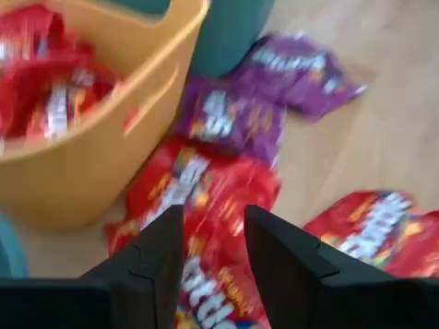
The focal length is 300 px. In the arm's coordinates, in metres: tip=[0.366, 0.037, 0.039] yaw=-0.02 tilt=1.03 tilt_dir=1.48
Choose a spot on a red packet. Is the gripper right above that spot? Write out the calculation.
Red packet: at (203, 198)
Going straight down, the gripper lands at: (202, 252)
Error right in the picture ≈ 0.002 m
Error up in the picture ≈ 0.032 m
Picture right, in the arm's axes = (cos(yaw), sin(yaw)) = (cos(-0.02), sin(-0.02)) = (1.000, -0.020)
Picture up, in the arm's axes = (-sin(yaw), cos(yaw)) = (0.020, 1.000)
Move = error right × picture right + error up × picture up = 0.002 × (1.000, -0.020) + 0.032 × (0.020, 1.000) = (0.003, 0.032) m
Target = tip + move = (0.366, 0.037) + (0.003, 0.032) = (0.369, 0.069) m
Distance to move = √(0.003² + 0.032²) = 0.032 m
Lined up (within 0.02 m)? 0.032 ≥ 0.02, so no
